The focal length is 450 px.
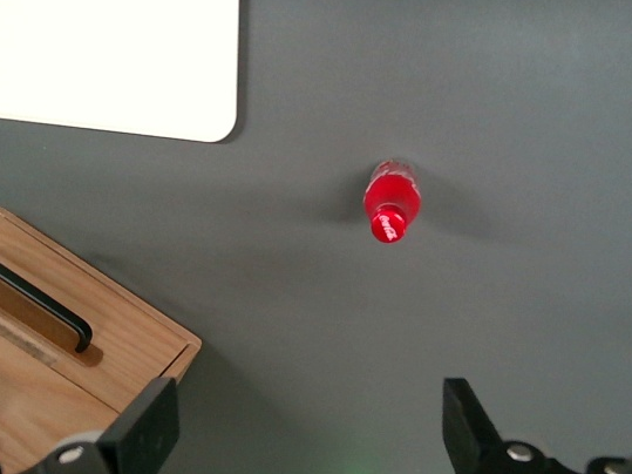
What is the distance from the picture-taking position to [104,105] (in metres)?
0.558

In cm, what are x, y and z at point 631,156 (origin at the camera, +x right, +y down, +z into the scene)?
(33.9, -8.6, 46.8)

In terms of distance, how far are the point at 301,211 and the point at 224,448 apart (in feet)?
1.333

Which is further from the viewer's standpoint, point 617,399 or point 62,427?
point 617,399

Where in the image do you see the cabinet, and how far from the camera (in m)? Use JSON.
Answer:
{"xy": [129, 349], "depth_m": 0.556}

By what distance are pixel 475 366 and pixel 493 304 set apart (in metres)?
0.092

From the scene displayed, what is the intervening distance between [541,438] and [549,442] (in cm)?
1.3

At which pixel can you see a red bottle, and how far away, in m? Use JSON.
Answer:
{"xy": [391, 202], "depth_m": 0.369}

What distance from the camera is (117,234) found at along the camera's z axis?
0.616 m

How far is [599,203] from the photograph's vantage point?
489 mm

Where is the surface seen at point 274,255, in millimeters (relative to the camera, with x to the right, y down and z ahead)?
(-52, 23, 583)

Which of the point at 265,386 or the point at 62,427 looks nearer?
the point at 62,427

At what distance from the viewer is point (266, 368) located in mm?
642

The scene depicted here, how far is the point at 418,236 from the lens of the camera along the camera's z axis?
540 mm

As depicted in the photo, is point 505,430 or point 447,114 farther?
point 505,430

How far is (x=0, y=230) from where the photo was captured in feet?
1.966

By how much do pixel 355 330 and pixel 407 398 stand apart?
0.405 ft

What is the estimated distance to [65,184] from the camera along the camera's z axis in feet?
1.992

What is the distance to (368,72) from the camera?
1.613ft
